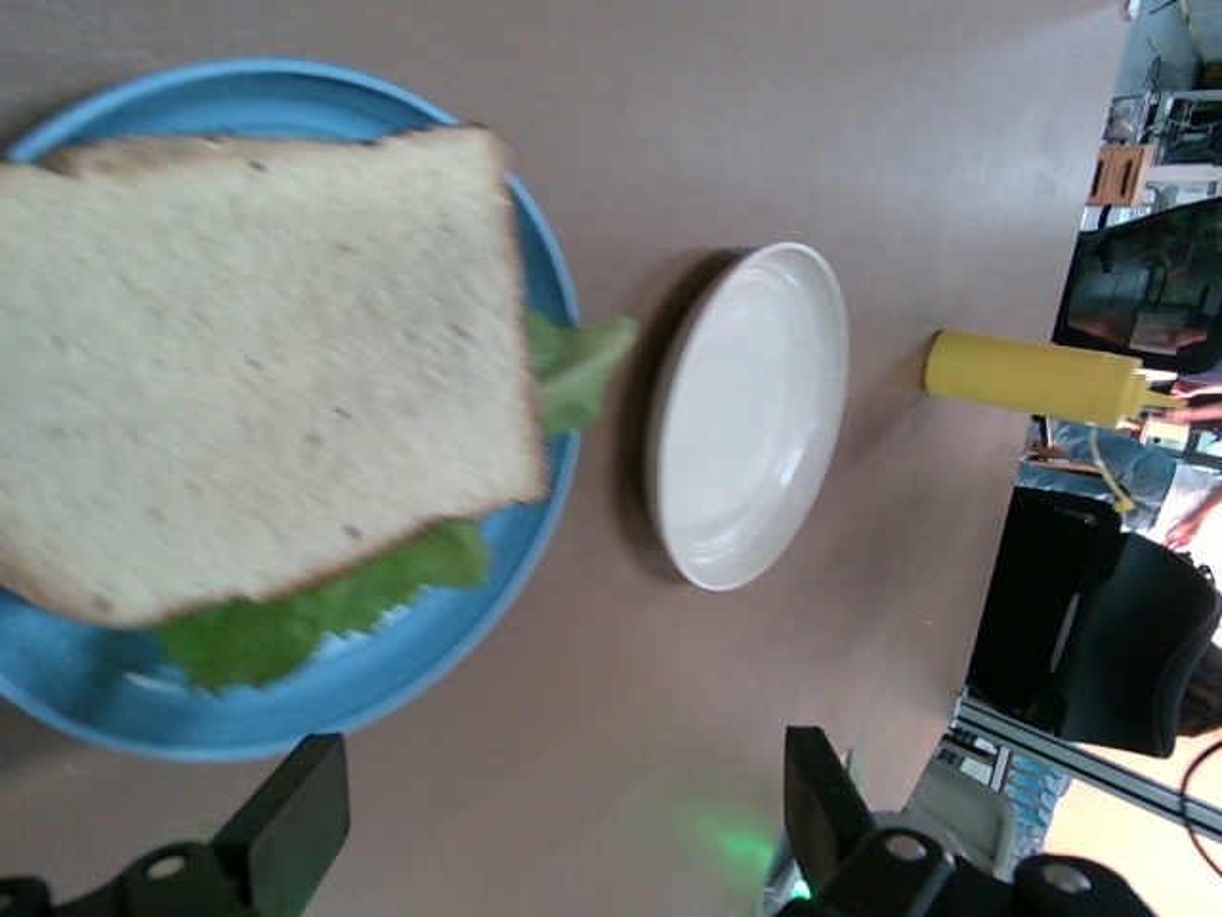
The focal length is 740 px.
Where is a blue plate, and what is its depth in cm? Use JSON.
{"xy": [104, 686], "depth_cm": 19.4}
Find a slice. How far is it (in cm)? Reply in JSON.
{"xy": [264, 373], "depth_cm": 16.4}
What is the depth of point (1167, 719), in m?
1.376
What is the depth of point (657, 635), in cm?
44.8
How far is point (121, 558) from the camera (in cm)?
16.3
